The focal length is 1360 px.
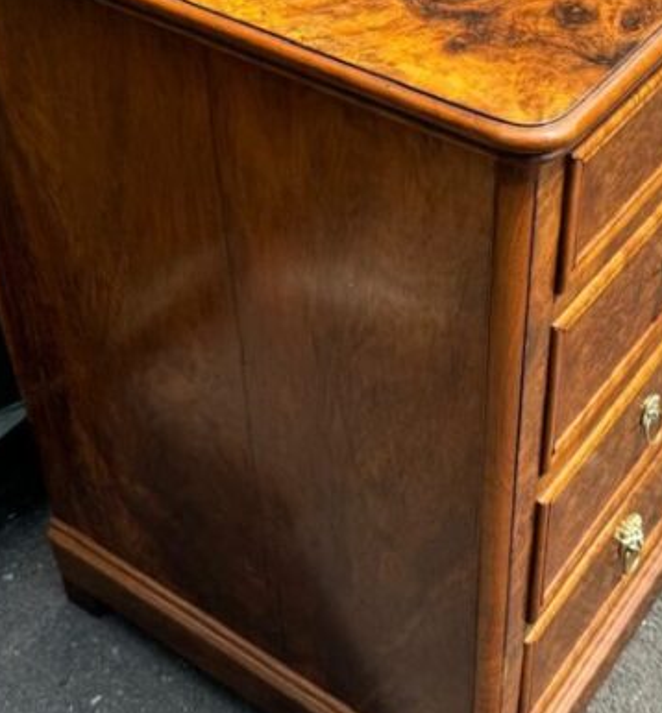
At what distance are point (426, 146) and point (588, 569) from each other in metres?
0.79

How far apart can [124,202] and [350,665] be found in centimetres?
69

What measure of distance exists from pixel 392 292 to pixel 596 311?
8.9 inches

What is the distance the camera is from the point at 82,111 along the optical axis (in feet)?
4.78

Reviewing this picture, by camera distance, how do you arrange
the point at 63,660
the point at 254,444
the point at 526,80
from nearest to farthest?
the point at 526,80, the point at 254,444, the point at 63,660

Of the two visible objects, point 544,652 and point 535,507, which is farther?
point 544,652

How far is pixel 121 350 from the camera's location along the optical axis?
1.71 m

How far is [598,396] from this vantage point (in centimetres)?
151

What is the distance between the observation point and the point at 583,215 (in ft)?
4.10

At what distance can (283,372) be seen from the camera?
1516mm

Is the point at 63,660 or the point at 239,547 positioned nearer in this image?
the point at 239,547

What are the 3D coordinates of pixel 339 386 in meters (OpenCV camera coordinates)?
(0.01, 0.03, 1.47)

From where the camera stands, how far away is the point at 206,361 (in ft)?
5.27

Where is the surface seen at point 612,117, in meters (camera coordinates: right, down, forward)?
(0.25, -0.22, 1.20)

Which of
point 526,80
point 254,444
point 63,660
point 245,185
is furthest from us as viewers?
point 63,660

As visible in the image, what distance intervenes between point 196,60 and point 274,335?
0.34 m

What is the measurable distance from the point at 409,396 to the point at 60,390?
0.64m

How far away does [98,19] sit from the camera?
1.34 meters

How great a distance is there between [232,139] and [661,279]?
53 cm

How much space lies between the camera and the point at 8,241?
172 cm

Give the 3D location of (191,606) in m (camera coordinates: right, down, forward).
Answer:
(-0.20, 0.36, 2.02)

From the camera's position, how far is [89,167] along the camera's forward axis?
151cm

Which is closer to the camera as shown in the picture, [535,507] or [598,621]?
[535,507]
